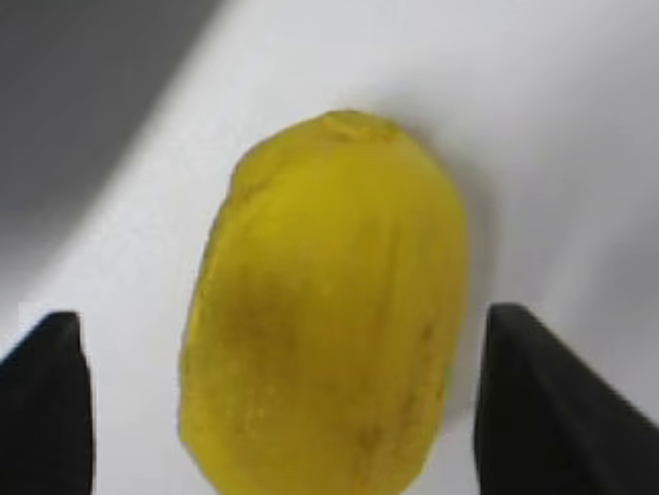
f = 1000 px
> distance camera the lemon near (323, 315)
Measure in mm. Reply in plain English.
About 152 millimetres.
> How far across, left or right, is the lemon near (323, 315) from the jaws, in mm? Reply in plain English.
For the lemon near (323, 315): 8 millimetres to the right.
